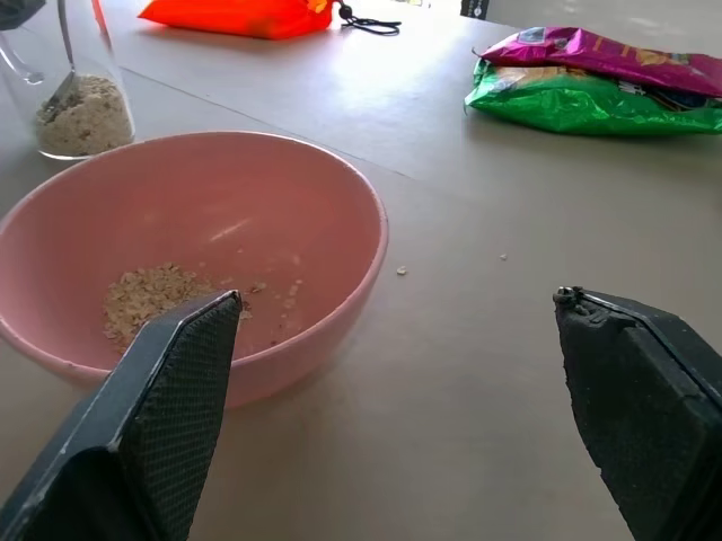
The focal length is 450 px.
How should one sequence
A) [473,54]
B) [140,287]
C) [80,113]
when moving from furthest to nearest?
[473,54] > [80,113] > [140,287]

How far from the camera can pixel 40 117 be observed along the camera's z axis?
0.287 m

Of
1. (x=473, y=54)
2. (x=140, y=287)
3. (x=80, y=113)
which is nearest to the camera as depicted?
(x=140, y=287)

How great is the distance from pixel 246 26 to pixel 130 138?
0.839ft

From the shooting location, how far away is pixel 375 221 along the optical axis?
17.0cm

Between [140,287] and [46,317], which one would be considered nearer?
[46,317]

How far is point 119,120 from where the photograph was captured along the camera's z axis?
309mm

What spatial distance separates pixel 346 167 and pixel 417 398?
9.9 cm

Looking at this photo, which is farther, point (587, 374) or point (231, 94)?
point (231, 94)

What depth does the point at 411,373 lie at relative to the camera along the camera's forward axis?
0.601 feet

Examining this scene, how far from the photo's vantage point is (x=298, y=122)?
340 mm

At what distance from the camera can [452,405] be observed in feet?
0.566

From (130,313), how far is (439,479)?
138mm

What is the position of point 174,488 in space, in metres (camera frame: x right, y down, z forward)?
(-0.027, 0.032, 0.066)

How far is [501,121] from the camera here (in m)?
0.358

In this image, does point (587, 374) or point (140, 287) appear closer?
point (587, 374)

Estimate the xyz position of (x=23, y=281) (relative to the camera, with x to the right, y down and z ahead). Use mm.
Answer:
(-114, 3, 150)

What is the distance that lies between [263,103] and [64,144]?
0.147 metres

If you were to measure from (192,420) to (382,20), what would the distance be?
0.581 m

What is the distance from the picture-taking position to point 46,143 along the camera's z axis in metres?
0.291

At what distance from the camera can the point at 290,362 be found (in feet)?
0.427

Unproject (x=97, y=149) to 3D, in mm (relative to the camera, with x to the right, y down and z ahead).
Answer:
(-179, -86, 303)

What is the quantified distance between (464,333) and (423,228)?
7.5 cm
